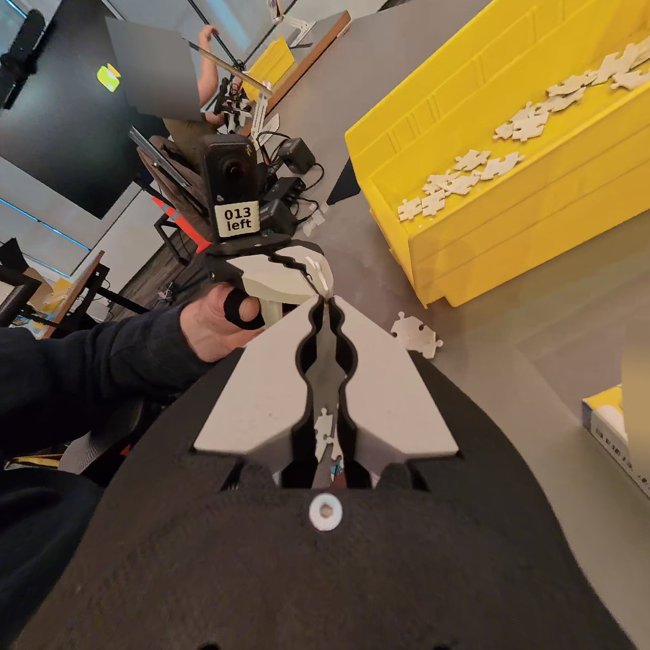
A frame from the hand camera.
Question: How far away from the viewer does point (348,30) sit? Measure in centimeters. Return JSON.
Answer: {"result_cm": 109.7}

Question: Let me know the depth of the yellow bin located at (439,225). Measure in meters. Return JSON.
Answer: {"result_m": 0.156}

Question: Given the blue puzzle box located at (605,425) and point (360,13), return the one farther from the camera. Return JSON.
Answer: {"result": "point (360,13)"}

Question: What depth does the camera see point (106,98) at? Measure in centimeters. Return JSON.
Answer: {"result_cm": 243.7}

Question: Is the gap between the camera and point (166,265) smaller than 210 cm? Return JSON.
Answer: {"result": false}

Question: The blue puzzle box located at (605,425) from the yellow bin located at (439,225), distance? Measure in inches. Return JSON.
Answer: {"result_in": 4.7}

